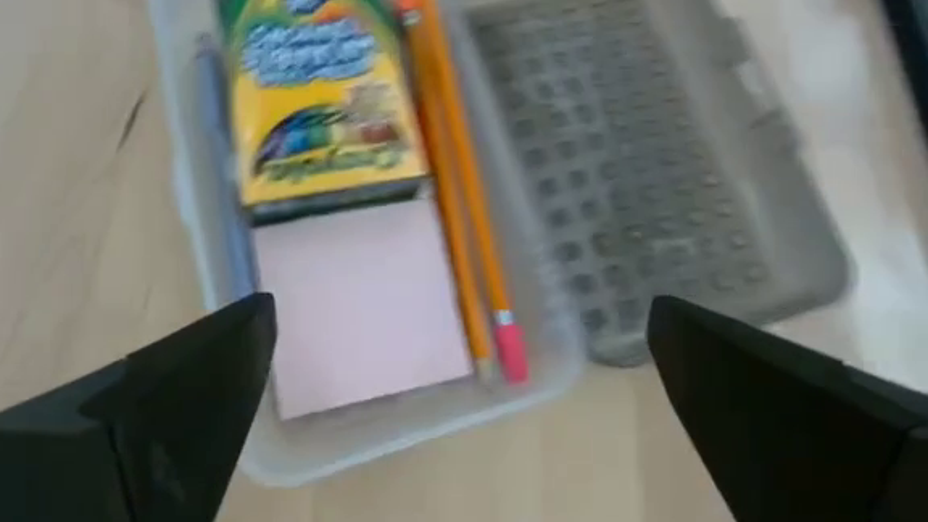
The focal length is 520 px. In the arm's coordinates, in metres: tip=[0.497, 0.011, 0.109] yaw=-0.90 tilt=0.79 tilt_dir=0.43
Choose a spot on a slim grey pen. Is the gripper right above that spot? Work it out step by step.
Slim grey pen: at (219, 158)
Going straight down, the gripper lands at: (376, 392)
Offset right in the image ≈ -0.072 m
Offset up in the image ≈ 0.088 m
Image right, in the arm's axes = (cos(yaw), sin(yaw)) = (cos(-0.90), sin(-0.90)) = (0.622, -0.783)
Image up, in the arm's axes = (-sin(yaw), cos(yaw)) = (0.783, 0.622)
Move = offset right * image right + offset up * image up = -0.072 * (0.622, -0.783) + 0.088 * (0.783, 0.622) = (0.024, 0.111) m
Target = tip + move = (0.497, 0.011) + (0.024, 0.111) = (0.521, 0.122) m
Length of the move = sqrt(0.024^2 + 0.111^2) = 0.114 m
Lined up (within 0.02 m)? 0.114 >= 0.02, so no
